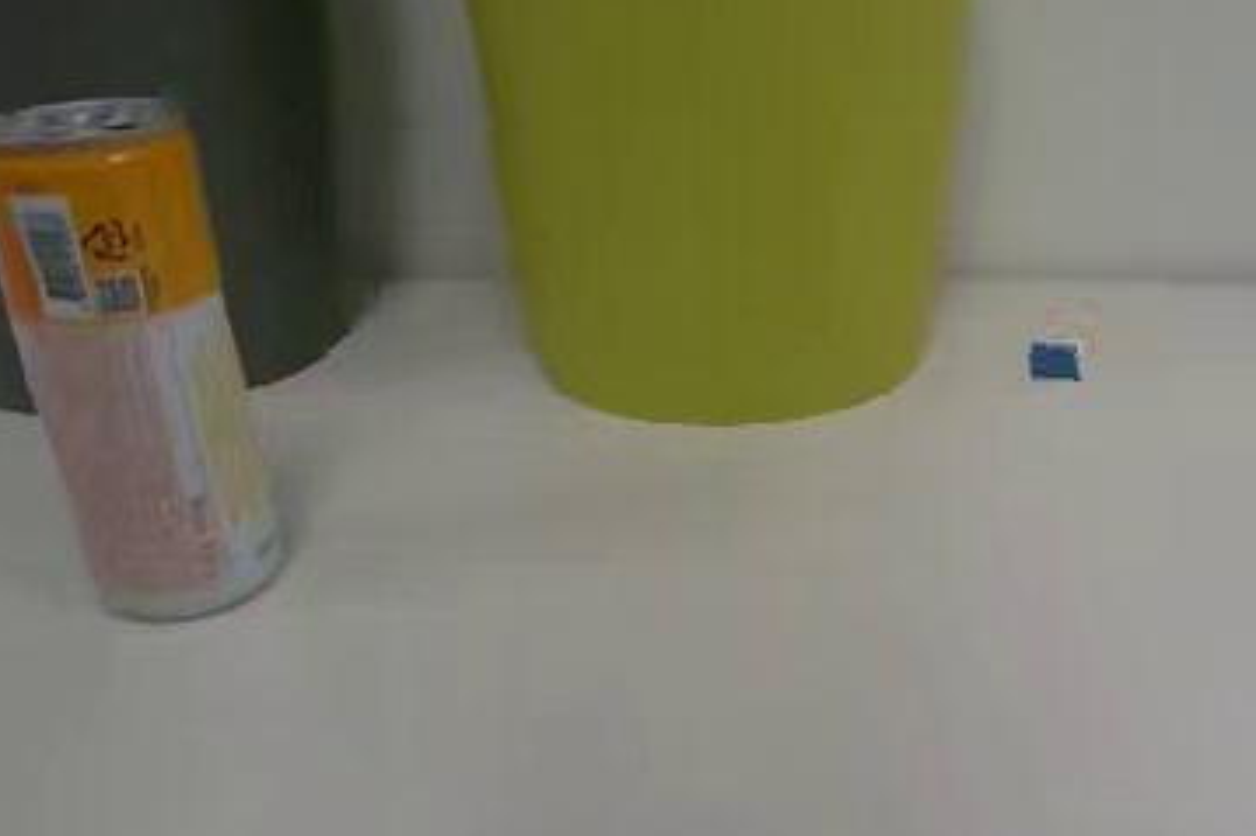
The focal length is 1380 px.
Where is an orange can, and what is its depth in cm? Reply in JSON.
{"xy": [103, 253], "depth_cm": 33.1}
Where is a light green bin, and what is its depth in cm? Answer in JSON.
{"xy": [715, 12], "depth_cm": 42.5}
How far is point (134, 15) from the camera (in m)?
0.455
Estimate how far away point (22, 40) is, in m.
0.446
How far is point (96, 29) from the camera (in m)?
0.451
